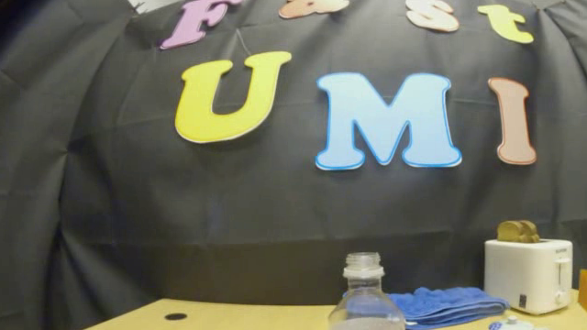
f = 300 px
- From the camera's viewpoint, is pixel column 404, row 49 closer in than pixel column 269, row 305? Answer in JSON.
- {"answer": false}
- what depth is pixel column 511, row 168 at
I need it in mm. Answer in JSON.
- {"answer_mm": 621}
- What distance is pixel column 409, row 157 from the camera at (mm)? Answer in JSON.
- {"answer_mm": 677}
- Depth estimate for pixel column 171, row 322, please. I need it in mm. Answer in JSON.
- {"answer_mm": 537}
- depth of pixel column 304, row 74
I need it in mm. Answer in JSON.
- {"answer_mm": 827}
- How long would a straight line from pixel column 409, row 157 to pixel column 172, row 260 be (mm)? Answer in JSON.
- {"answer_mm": 707}
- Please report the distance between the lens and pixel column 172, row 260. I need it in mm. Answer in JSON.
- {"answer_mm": 742}
